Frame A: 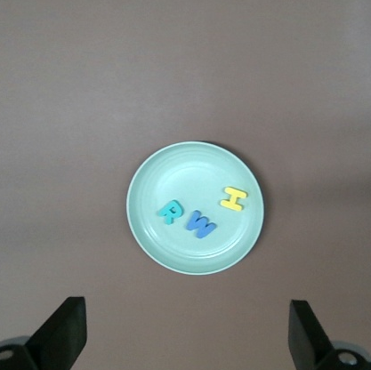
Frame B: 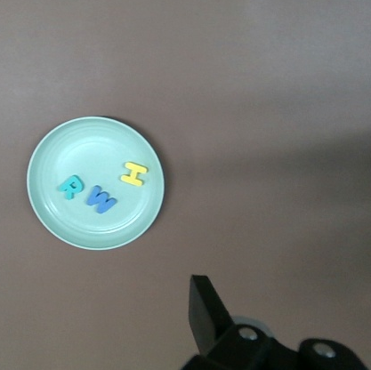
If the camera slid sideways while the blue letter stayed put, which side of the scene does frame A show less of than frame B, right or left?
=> Right.
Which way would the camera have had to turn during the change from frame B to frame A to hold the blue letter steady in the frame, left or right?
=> Right.
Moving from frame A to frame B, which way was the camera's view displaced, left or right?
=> Right.
